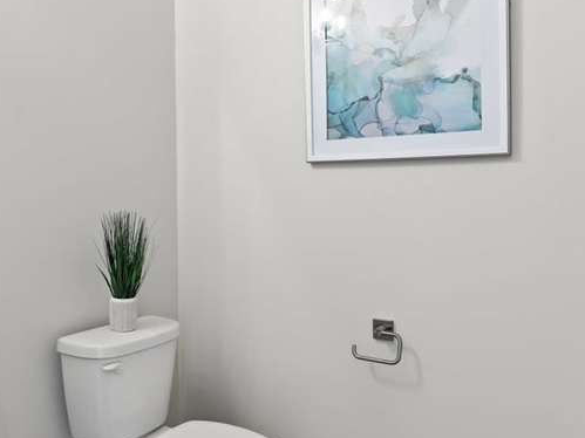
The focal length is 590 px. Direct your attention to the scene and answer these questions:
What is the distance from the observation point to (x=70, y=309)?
181 centimetres

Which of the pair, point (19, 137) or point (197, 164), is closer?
point (19, 137)

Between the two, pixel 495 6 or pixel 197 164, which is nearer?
pixel 495 6

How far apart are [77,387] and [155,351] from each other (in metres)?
0.25

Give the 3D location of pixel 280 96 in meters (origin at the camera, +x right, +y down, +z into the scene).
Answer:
(-0.05, -0.42, 2.02)

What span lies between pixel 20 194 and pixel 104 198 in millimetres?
330

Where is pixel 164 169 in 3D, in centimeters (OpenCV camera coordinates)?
(-49, -19, 220)

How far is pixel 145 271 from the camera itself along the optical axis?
209cm

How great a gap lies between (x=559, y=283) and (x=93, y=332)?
1.34 meters

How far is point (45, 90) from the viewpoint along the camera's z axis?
171 centimetres

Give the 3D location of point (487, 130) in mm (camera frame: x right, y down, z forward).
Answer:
(523, -242, 1674)

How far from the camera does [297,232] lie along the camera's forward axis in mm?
2000

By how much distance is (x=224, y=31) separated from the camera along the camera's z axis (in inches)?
83.7

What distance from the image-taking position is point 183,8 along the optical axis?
222 cm

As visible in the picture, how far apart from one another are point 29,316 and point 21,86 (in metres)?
0.68

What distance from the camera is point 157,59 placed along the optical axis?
7.09 feet

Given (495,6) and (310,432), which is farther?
(310,432)

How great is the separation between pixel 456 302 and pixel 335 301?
14.9 inches

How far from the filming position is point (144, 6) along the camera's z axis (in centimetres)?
210

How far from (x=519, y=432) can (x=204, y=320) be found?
111cm

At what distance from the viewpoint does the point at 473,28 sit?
1.68m
